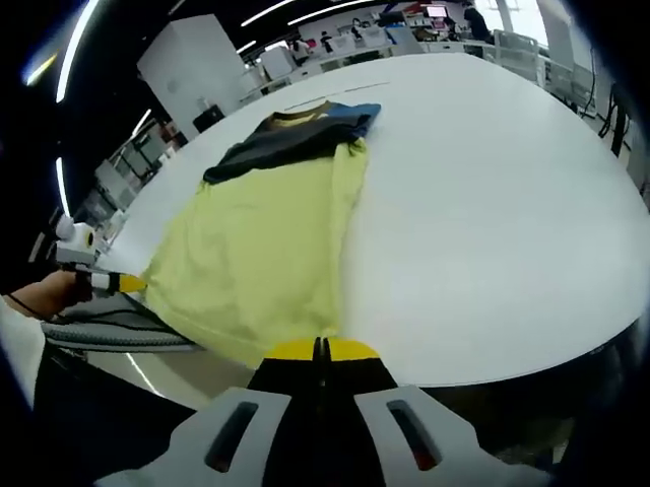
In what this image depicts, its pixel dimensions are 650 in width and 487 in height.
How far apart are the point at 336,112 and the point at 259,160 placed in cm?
16.1

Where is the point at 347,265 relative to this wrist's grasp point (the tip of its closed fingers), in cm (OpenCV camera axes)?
(0.7, -4.0, 2.1)

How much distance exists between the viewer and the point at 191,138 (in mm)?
2628

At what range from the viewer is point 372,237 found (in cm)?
15.4

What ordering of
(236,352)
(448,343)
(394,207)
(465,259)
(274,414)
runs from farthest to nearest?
(394,207), (236,352), (465,259), (448,343), (274,414)

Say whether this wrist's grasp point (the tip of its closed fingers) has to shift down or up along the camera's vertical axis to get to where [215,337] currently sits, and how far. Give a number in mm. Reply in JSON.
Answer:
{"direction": "down", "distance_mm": 23}

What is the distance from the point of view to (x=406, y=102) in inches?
11.15

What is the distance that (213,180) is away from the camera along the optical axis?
1.130ft

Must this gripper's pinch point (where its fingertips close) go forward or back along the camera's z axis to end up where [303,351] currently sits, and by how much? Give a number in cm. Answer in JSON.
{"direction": "back", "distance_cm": 3.5}

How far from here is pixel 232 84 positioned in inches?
88.57

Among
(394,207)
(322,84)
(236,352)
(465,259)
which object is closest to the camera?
(465,259)

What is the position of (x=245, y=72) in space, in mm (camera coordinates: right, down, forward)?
(-935, -2077, 1874)

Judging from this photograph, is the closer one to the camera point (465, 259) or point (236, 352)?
point (465, 259)

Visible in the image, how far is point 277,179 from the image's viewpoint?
25.6cm

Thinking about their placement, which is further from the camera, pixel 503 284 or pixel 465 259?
pixel 465 259

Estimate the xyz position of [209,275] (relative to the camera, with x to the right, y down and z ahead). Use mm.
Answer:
(-113, 33, 193)

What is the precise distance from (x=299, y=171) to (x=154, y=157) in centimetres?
732.5

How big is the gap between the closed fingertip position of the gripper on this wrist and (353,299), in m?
0.022

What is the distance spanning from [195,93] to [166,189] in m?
2.650

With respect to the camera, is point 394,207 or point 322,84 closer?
point 394,207

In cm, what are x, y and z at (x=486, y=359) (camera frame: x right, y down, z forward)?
(8.5, 6.0, 7.4)

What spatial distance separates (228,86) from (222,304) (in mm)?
3293

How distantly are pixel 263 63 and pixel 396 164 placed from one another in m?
2.653

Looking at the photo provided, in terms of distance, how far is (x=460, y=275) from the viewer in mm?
109

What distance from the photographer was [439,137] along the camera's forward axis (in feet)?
0.646

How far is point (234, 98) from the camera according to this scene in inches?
92.61

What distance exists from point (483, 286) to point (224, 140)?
74.9cm
